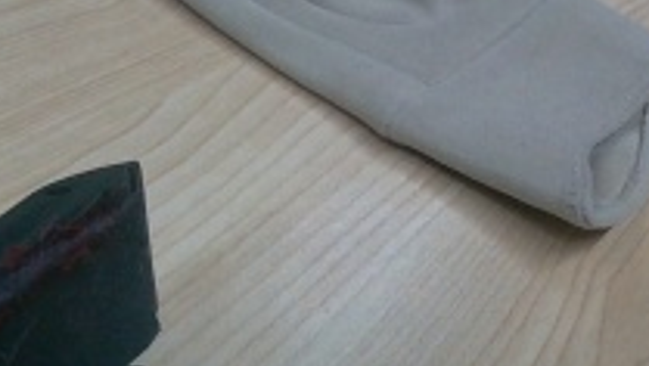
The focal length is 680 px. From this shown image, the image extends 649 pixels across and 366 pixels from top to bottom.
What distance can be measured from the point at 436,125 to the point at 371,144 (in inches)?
0.72

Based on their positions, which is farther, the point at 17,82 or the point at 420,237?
the point at 17,82

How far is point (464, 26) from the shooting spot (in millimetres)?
207

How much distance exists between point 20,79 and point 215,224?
0.08 m

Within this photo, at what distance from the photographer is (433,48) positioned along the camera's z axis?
201mm

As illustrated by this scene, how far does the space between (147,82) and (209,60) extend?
0.02 meters

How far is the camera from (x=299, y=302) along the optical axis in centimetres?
14.6

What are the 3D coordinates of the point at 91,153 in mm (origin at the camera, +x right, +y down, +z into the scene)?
(-57, -7, 177)

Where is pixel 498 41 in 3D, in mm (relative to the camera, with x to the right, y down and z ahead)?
(54, -44, 202)

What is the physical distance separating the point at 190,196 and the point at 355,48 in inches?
2.77

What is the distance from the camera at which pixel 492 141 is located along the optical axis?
0.567 ft

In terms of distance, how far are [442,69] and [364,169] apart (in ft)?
0.15

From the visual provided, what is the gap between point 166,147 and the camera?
0.18 m

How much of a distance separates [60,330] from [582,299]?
0.11 meters

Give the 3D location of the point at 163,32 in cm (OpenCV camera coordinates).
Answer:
(-4.8, -4.6, 21.0)

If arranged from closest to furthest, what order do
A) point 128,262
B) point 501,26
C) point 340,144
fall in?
point 128,262 → point 340,144 → point 501,26

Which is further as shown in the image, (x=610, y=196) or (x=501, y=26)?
(x=501, y=26)

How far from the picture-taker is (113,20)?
21.5 cm

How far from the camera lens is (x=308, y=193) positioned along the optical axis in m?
0.17

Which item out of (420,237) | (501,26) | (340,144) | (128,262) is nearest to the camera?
(128,262)

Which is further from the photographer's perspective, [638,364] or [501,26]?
[501,26]

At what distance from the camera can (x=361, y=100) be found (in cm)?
18.6

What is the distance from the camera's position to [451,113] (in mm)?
183
